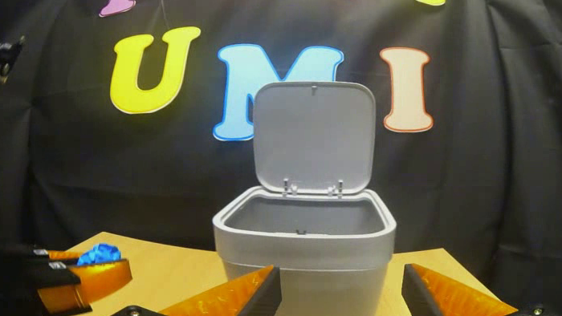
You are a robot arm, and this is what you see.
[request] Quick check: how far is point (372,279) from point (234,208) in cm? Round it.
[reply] 20 cm
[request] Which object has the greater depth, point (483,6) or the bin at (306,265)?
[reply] point (483,6)
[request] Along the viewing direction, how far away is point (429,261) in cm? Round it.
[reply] 63 cm
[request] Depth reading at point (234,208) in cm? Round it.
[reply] 34 cm
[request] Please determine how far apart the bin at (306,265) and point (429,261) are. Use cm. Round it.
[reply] 62 cm
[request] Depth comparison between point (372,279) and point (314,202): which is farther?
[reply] point (314,202)
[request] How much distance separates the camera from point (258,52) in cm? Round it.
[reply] 65 cm
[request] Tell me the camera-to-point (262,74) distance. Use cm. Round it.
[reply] 66 cm
